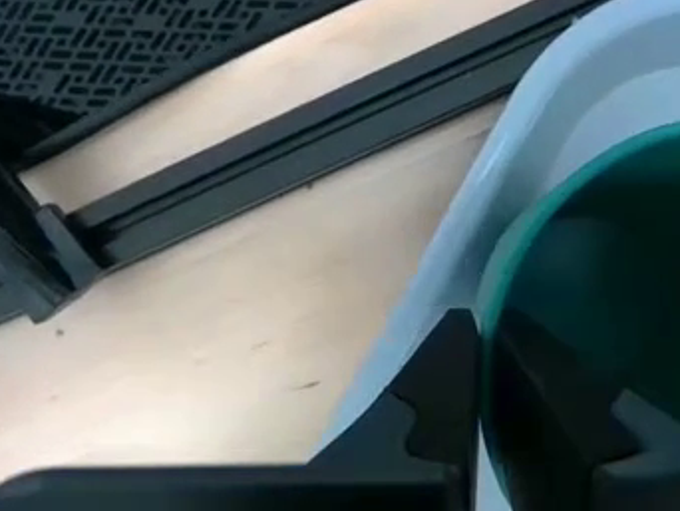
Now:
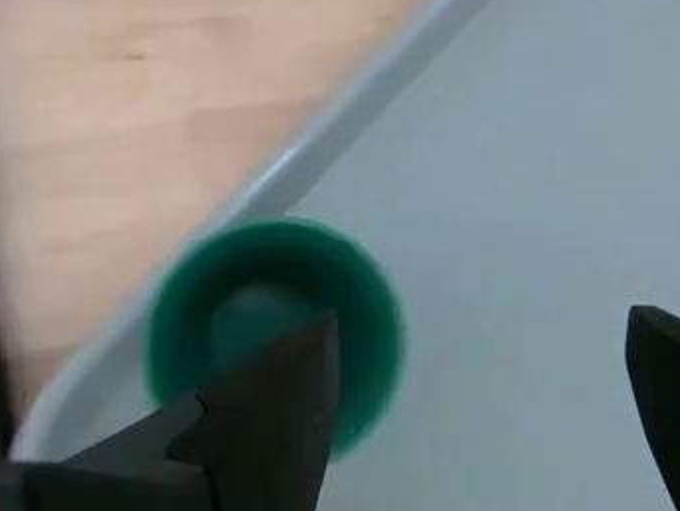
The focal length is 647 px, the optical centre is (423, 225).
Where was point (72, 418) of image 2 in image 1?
out of view
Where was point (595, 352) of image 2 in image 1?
out of view
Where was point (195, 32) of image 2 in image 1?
hidden
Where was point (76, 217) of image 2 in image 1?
out of view
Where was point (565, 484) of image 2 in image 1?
out of view
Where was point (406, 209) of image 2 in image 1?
out of view
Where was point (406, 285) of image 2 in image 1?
out of view
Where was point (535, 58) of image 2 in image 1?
hidden
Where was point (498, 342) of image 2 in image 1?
out of view
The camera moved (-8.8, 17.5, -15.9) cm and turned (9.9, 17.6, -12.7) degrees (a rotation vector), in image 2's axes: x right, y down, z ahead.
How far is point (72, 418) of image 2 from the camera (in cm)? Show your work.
In image 1: out of view, so can't triangulate
Depth by eye ≈ 26.1 cm
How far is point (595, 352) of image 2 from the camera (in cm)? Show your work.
In image 1: out of view, so can't triangulate
Depth by eye ≈ 34.3 cm
